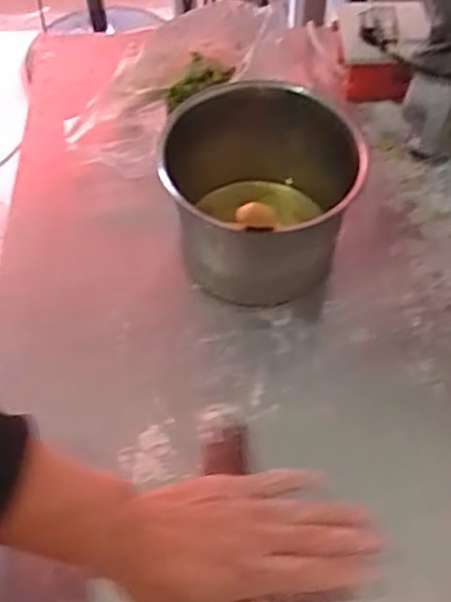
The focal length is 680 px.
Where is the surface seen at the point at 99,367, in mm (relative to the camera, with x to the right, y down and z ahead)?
(-99, 53, 532)

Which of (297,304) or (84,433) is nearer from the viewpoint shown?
(84,433)

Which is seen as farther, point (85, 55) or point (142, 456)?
point (85, 55)

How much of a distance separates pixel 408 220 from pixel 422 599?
33.0cm

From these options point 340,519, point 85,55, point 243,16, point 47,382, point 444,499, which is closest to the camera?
point 340,519

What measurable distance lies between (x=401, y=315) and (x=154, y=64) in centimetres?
35.3

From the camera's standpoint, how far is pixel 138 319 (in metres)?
0.56

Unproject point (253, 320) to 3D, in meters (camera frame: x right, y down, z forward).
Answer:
(0.023, 0.018, 0.562)

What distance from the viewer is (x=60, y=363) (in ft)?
1.75

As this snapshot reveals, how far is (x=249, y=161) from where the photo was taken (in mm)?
605

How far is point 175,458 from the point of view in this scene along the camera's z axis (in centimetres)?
48.8

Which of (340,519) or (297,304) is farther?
(297,304)

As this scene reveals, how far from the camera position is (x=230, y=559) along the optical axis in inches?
15.01

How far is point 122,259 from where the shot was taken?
0.59 m

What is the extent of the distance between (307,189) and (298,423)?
234 millimetres

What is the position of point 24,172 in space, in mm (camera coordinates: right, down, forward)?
(-193, -122, 663)

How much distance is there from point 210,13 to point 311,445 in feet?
1.43

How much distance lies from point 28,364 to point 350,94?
429 mm

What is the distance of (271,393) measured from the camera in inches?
20.57

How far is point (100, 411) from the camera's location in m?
0.51

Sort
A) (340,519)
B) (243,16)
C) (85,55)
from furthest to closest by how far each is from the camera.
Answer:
(85,55) > (243,16) > (340,519)

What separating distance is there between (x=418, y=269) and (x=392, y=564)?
25.6 centimetres

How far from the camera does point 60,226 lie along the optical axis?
61.9 centimetres
